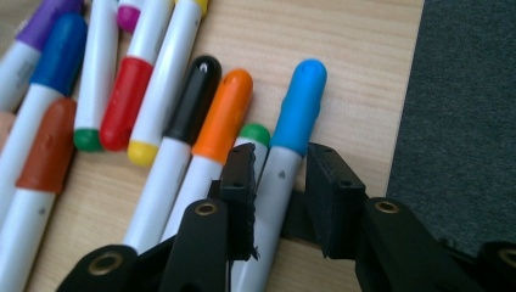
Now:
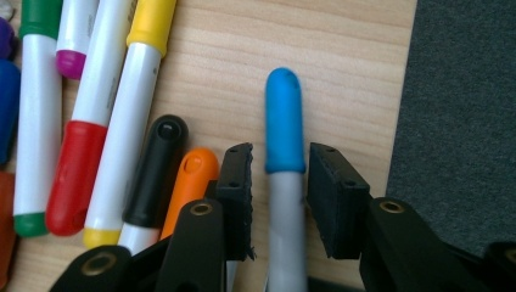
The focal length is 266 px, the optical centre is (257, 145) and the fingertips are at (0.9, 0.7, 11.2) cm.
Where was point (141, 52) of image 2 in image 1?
[187, 6]
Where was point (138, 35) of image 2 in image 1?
out of view
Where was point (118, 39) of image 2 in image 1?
out of view
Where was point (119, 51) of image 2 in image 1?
[168, 7]
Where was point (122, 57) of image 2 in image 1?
[170, 12]
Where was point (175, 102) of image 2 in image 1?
[212, 52]
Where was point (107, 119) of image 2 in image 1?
[154, 60]
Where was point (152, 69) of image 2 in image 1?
[194, 21]
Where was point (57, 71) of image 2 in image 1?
[117, 23]
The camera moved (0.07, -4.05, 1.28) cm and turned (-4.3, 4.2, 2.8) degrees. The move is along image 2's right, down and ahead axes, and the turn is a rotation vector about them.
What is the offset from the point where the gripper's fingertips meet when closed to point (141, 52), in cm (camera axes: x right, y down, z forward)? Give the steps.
In image 1: (187, 6)
Lens distortion: small
Without the rotation = (187, 6) rotated by (4.3, -4.2, -2.8) degrees = (154, -20)
Disparity in y = -20 - 52 = -72 px
Pixels from centre = -20 - 145 = -165 px
Depth = (focal length * move down - pixels from centre * move ahead) / disparity = (266 * (-4.05) - (-165) * 1.28) / (-72) = (-1077.3 - (-211.2)) / (-72) = -866.1 / (-72) = 12.0 cm
Right of the camera = (x - centre x) * depth / focal length = (141 - 257) * 12.0 / 266 = -5.2 cm
Down from the camera = (y - centre y) * depth / focal length = (52 - 145) * 12.0 / 266 = -4.2 cm
Offset = (right, down, depth) - fingertips = (-5.2, -4.2, 12.0) - (0.9, 0.7, 11.2) = (-6.1, -4.9, 0.8) cm
If I closed now, would that point be between the fingertips? no
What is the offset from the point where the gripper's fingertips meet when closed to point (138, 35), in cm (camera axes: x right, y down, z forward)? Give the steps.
In image 1: out of view, so can't triangulate
Depth by eye ≈ 11.8 cm
Right of the camera = (x - centre x) * depth / focal length = (138 - 257) * 11.8 / 266 = -5.3 cm
Down from the camera = (y - centre y) * depth / focal length = (35 - 145) * 11.8 / 266 = -4.9 cm
Offset = (right, down, depth) - fingertips = (-5.3, -4.9, 11.8) - (0.9, 0.7, 11.2) = (-6.2, -5.6, 0.6) cm
If I closed now, would that point be between the fingertips? no
